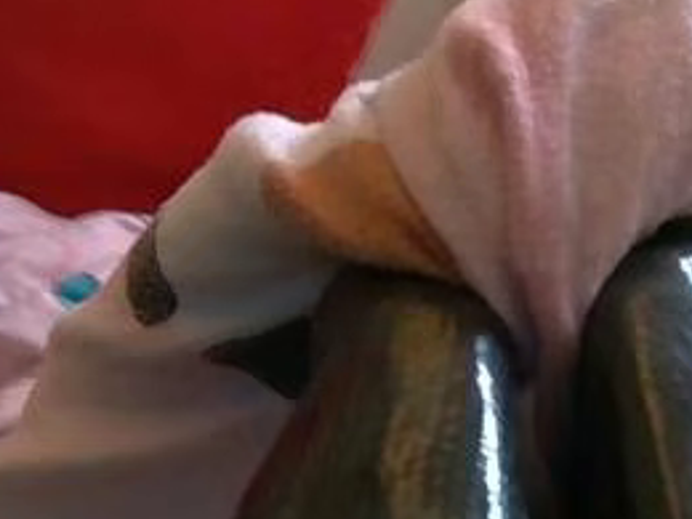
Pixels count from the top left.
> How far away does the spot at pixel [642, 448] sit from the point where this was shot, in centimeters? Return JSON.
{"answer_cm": 6.2}
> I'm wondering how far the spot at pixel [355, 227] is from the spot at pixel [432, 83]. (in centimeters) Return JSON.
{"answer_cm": 1.3}
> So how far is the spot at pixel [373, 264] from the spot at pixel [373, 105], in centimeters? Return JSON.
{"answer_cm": 1.3}
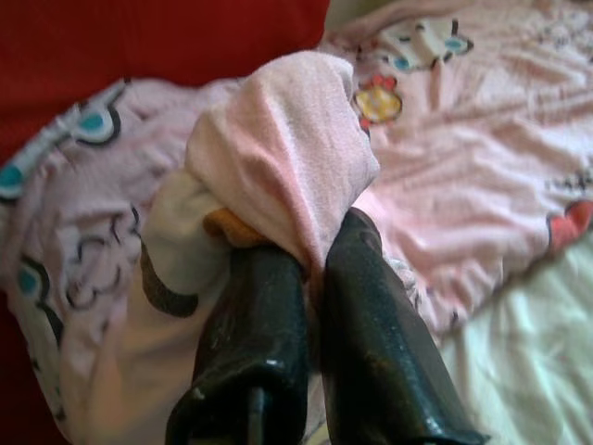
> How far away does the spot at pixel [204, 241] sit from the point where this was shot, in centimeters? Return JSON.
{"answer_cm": 8.0}
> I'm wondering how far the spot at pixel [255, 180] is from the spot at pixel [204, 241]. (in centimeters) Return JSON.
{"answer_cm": 1.8}
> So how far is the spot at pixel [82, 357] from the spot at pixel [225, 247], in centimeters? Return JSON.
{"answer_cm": 34.0}
